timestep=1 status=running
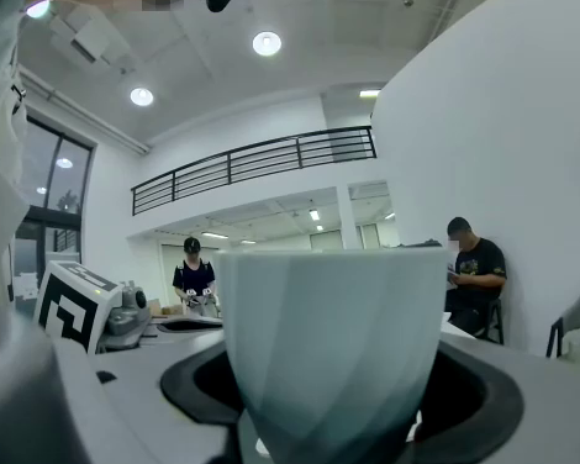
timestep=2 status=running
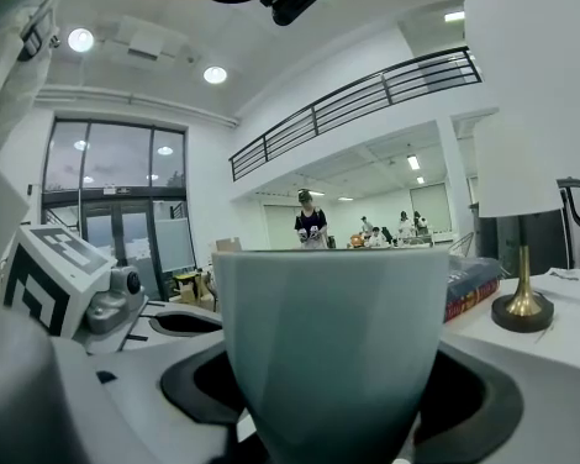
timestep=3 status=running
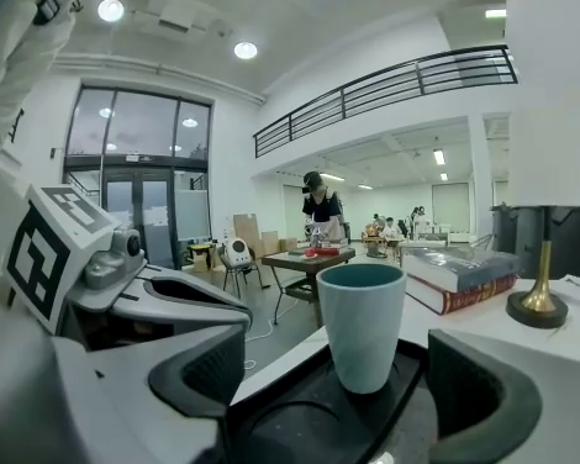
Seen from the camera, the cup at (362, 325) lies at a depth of 12 cm.
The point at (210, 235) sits 502 cm from the camera.
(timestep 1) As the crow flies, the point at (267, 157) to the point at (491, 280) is 418 cm.
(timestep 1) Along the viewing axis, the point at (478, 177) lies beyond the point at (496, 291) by 21 cm.
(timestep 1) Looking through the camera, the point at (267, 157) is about 398 cm away.
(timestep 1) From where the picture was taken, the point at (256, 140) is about 414 cm away.
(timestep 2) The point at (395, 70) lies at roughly 240 cm from the camera.
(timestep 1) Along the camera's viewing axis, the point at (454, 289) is 113 cm out.
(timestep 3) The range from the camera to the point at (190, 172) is 477 cm.
